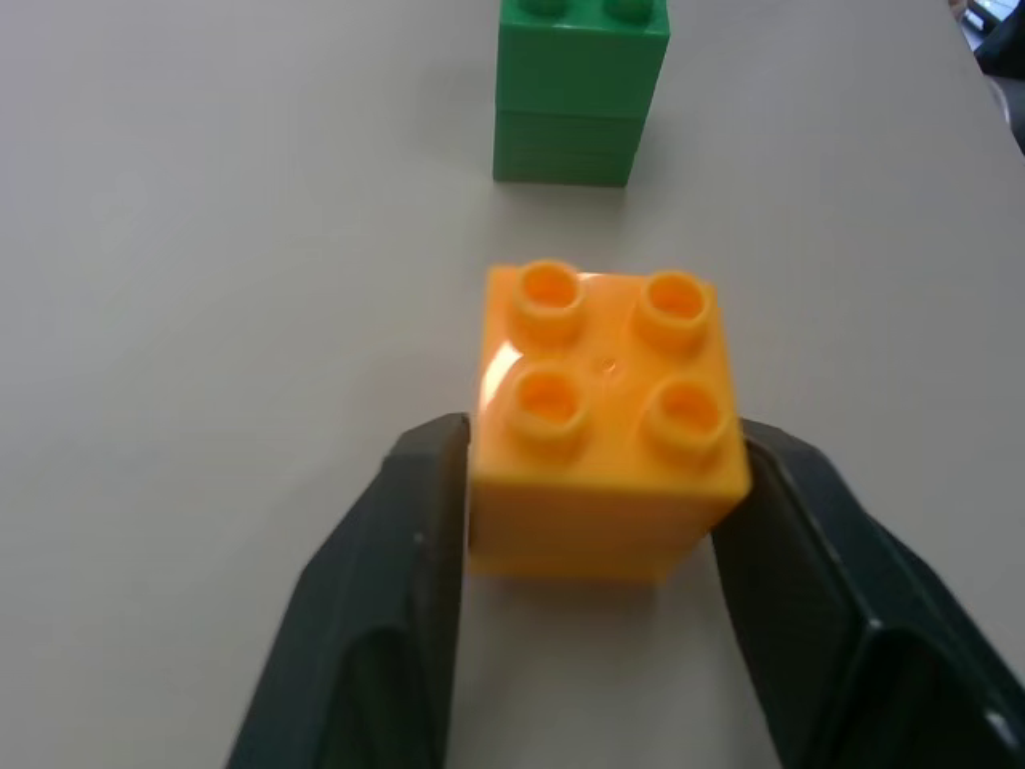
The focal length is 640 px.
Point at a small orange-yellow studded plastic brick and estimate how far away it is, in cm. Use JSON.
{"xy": [610, 460], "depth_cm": 7.6}
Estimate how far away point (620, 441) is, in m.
0.077
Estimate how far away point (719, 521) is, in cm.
8.1
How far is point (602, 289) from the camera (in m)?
0.089
